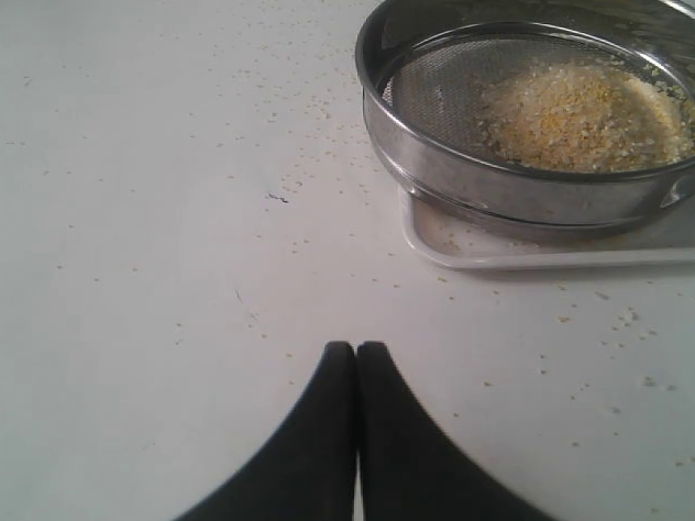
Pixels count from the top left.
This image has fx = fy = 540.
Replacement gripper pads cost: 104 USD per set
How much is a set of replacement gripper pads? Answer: A set of replacement gripper pads costs 104 USD.
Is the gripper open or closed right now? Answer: Closed
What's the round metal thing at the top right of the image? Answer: A metal sieve
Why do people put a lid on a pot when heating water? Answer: A lid keeps the heat in, so the water boils faster.
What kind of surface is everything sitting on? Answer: A white, crumb-strewn surface
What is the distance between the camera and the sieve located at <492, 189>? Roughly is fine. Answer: ~0.25 m
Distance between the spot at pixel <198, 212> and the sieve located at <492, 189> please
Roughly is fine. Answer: ~0.17 m
